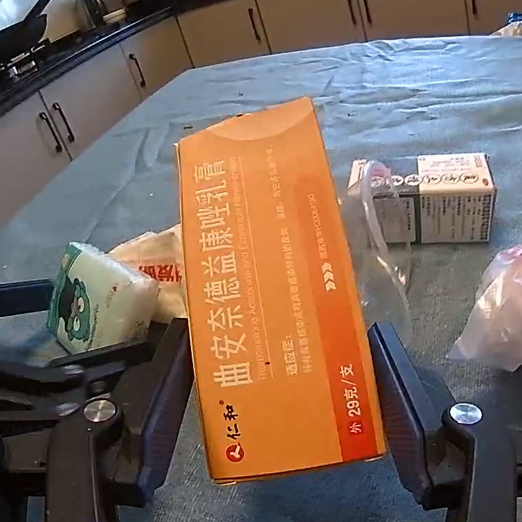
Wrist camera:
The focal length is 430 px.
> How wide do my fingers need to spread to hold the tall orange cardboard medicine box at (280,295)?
45 millimeters.
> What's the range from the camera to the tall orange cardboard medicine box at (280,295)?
109 millimeters.
